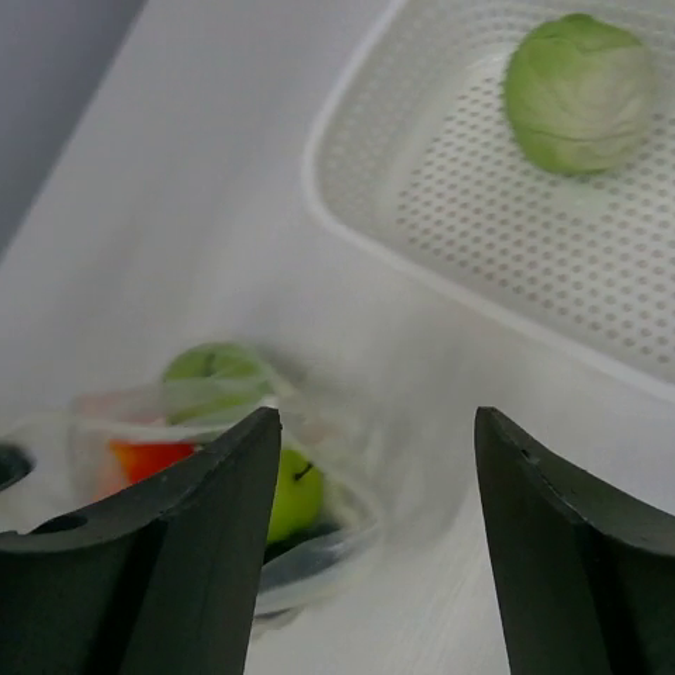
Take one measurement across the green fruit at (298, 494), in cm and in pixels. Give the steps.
Real size ≈ 5.2 cm
Opposite edges: (292, 534), (305, 457)
Size in pixels = √((305 − 292)² + (534 − 457)²) = 78 px
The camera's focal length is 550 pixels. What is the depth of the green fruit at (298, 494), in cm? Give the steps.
Depth = focal length × real size ÷ size in pixels = 550 × 5.2 ÷ 78 = 36.7 cm
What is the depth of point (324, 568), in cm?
36.7
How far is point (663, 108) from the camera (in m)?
0.40
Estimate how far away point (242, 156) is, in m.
0.53
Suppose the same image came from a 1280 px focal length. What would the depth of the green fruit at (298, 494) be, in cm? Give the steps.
Depth = focal length × real size ÷ size in pixels = 1280 × 5.2 ÷ 78 = 85.3 cm
